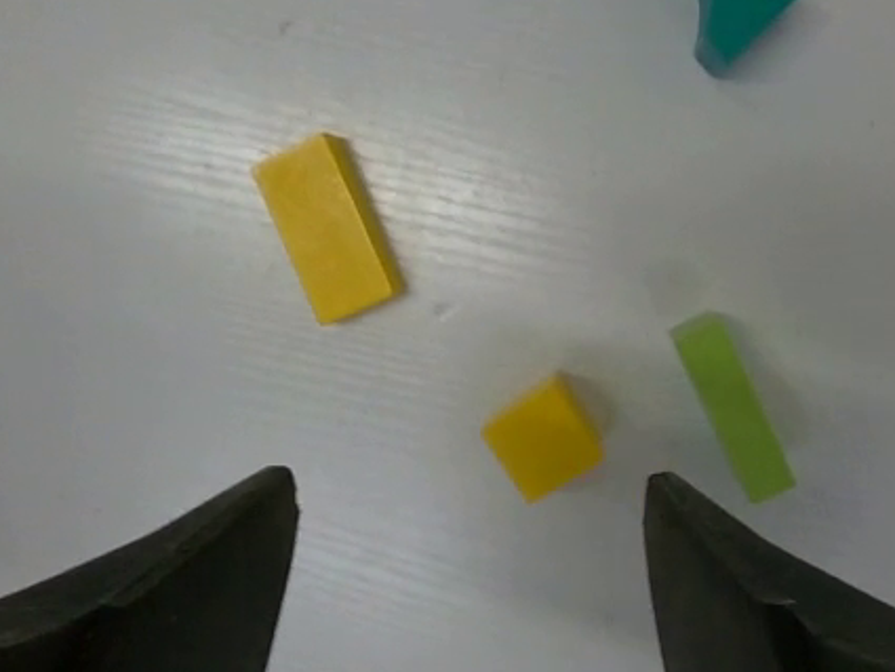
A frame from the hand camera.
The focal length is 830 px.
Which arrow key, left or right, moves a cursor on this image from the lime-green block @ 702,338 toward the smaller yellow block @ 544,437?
left
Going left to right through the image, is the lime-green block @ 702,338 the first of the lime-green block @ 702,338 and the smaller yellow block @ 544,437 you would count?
no
